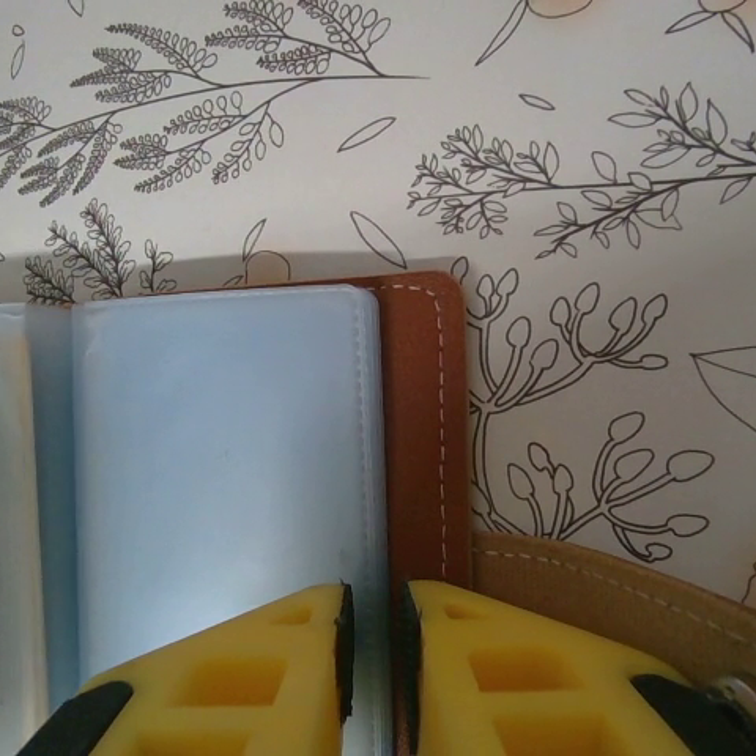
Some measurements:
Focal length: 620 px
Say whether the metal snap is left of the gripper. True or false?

false

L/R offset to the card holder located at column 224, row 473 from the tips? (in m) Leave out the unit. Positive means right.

-0.025

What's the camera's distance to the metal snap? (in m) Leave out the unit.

0.080

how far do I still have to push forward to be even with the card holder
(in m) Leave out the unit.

0.015

